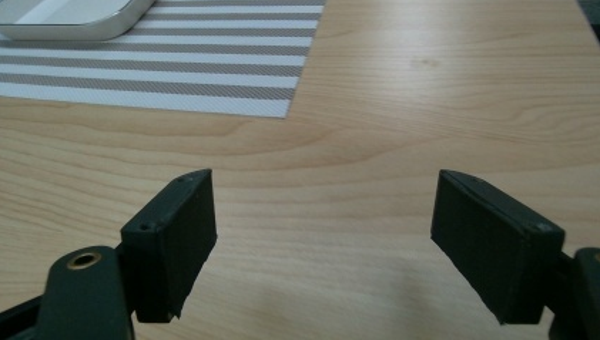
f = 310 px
How far off is the surface at (101, 167) from whoever took this picture?
[A] 50 millimetres
[B] 179 millimetres
[C] 95 millimetres

B

Estimate the camera's range to the surface at (309, 29).
[A] 109 millimetres
[B] 232 millimetres
[C] 495 millimetres

B

What's the depth of the surface at (272, 192) in this frame?
[A] 154 millimetres
[B] 98 millimetres

A

Compare the depth of the surface at (508, 242) and the surface at (290, 70). Which is farther?
[A] the surface at (290, 70)
[B] the surface at (508, 242)

A

The surface at (309, 29) is how far from the surface at (270, 298)?
[A] 370 millimetres
[B] 192 millimetres

B

From where this photo was taken, how far away is the surface at (572, 26)?
[A] 416 millimetres
[B] 44 millimetres
[C] 93 millimetres
[D] 196 millimetres

D

